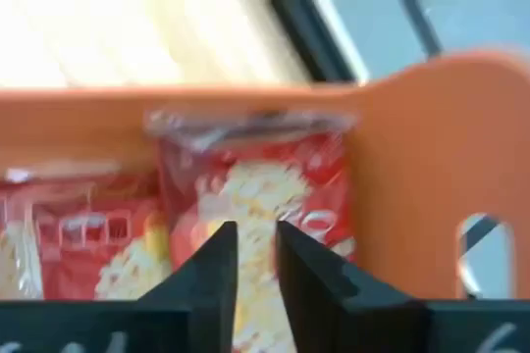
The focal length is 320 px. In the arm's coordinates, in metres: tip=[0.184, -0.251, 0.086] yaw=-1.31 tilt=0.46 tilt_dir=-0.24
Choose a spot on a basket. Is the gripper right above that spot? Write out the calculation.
Basket: at (398, 186)
Where the gripper would land: (225, 218)
Offset right in the image ≈ 0.076 m
Offset up in the image ≈ 0.017 m
Image right, in the arm's axes = (cos(yaw), sin(yaw)) = (cos(-1.31), sin(-1.31)) = (0.258, -0.966)
Image up, in the arm's axes = (-sin(yaw), cos(yaw)) = (0.966, 0.258)
Move = offset right × image right + offset up × image up = 0.076 × (0.258, -0.966) + 0.017 × (0.966, 0.258) = (0.036, -0.069) m
Goal = tip + move = (0.184, -0.251) + (0.036, -0.069) = (0.220, -0.320) m
Length of the move = √(0.036² + (-0.069)²) = 0.078 m
Lined up (within 0.02 m)? 0.078 ≥ 0.02, so no
